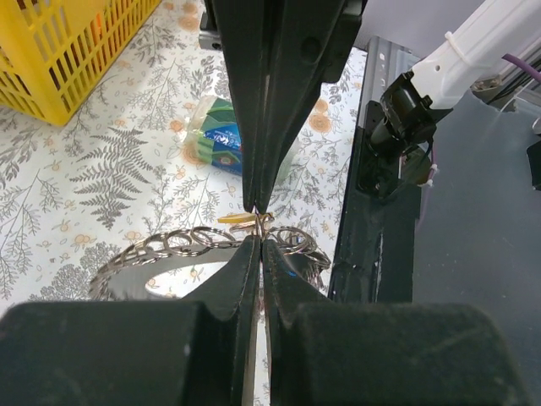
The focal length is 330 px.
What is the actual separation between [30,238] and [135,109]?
0.23 m

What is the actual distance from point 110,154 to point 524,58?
77.5 cm

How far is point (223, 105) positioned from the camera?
1.509 feet

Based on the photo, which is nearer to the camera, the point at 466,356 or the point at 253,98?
the point at 466,356

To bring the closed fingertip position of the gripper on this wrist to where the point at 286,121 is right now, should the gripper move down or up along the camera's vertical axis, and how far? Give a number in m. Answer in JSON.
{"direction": "up", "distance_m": 0.053}

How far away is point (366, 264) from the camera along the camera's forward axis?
1.571ft

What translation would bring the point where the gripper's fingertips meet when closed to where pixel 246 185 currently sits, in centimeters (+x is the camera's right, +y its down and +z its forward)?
(-0.7, -2.8, 0.8)

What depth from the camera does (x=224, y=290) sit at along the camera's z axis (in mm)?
85

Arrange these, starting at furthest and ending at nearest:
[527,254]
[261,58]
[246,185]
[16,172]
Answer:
1. [527,254]
2. [16,172]
3. [246,185]
4. [261,58]

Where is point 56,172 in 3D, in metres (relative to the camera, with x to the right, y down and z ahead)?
(-0.274, -0.045, 0.433)

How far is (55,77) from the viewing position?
1.277 ft

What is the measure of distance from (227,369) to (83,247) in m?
0.41

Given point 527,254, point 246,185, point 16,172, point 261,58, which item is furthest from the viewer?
point 527,254

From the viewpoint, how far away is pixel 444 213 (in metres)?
0.55

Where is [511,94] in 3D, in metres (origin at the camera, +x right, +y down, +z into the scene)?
(0.514, -0.231, 0.678)

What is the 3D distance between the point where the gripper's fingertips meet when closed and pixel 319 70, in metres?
0.09

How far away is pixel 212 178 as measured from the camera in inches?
18.93

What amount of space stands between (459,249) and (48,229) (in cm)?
59.4

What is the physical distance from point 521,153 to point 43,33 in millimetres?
819

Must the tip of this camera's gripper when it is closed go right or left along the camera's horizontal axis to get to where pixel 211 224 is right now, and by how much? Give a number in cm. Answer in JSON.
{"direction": "left", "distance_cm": 7.0}

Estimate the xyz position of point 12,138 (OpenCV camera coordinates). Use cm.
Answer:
(-33.7, -9.1, 43.8)

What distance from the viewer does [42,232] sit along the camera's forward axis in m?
0.40

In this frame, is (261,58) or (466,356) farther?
(261,58)

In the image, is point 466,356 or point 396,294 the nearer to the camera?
point 466,356

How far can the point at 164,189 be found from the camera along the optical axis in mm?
457

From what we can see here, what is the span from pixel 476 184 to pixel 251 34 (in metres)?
0.62

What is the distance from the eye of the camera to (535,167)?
2.084 feet
